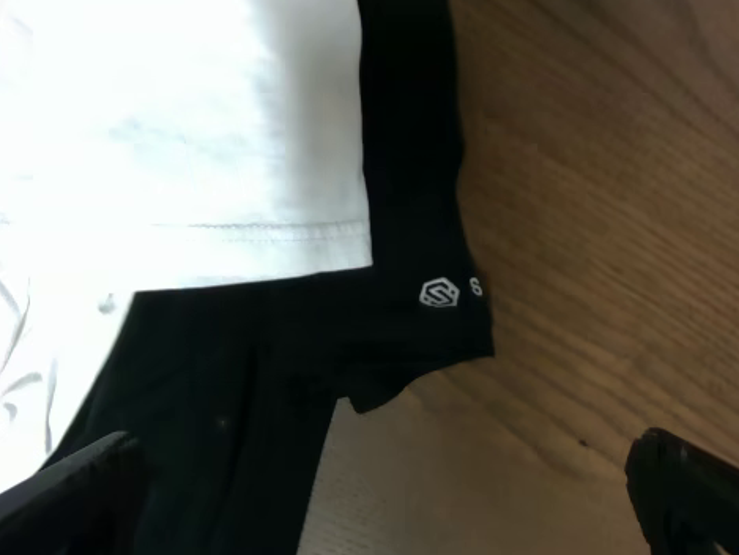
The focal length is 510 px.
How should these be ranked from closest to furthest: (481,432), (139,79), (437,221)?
(139,79) < (437,221) < (481,432)

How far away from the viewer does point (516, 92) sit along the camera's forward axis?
0.247 meters

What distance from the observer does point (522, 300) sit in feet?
0.847

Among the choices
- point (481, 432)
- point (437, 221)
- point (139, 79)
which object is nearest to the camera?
point (139, 79)

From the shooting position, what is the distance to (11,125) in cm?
20.4

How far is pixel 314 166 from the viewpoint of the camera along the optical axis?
21.7 cm

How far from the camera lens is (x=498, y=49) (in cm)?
24.4

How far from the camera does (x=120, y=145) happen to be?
20.9 centimetres

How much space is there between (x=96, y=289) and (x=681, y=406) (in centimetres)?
29.7

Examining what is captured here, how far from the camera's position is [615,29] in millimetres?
247

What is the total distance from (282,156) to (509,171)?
0.366 feet

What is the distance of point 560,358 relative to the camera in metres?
0.263

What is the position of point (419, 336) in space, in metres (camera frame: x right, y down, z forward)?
(0.023, 0.027, 0.235)

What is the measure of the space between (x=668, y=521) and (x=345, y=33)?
0.655 ft

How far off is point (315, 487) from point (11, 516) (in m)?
0.211

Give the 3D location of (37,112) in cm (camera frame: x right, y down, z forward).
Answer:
(-13.0, -6.5, 20.4)

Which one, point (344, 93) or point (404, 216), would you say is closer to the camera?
point (344, 93)

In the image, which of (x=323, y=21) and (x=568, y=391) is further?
(x=568, y=391)

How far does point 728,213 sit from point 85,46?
31.3cm

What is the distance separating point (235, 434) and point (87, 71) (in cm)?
16.4

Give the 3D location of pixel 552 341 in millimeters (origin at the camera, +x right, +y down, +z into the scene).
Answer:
(95, 33, 262)

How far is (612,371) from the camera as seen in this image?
266 mm

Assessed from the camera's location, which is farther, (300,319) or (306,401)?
(306,401)
